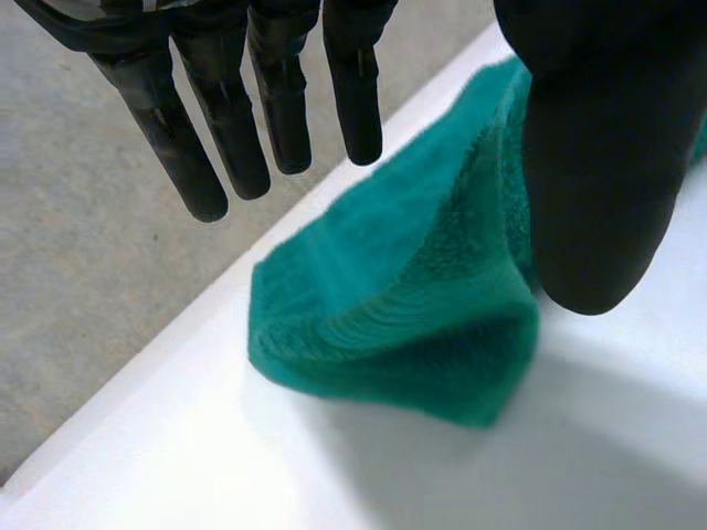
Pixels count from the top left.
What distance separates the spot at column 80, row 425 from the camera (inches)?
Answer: 19.8
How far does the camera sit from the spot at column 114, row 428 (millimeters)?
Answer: 396
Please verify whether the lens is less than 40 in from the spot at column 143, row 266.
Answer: Yes
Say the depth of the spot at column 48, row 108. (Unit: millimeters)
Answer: 529
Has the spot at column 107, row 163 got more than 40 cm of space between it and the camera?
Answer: Yes
